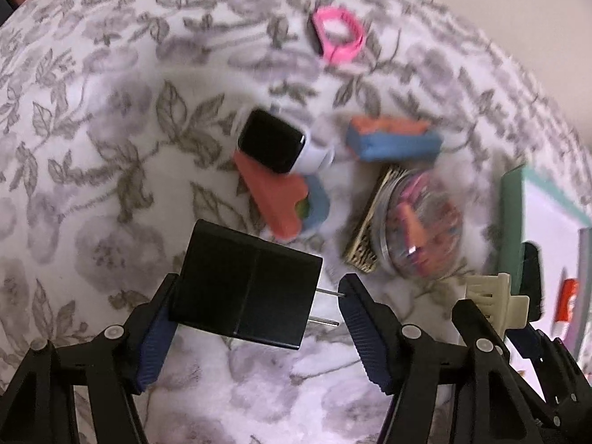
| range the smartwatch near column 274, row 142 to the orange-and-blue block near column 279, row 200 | 3.4 centimetres |
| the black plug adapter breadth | 4.9 centimetres |
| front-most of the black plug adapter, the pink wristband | The black plug adapter |
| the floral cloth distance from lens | 18.5 centimetres |
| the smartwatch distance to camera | 15.0 centimetres |
